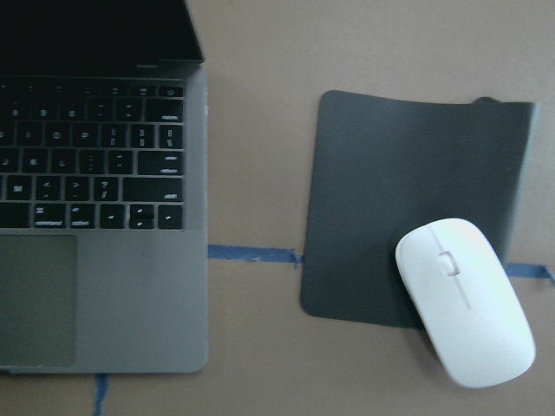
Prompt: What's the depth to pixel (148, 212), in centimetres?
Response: About 27.4 cm

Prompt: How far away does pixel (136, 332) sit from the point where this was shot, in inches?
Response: About 10.5 in

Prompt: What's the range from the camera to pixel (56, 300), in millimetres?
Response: About 267 mm

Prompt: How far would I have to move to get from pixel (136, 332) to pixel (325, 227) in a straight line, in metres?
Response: About 0.146 m

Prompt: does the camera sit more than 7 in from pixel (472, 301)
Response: Yes

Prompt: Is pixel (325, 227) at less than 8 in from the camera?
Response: No

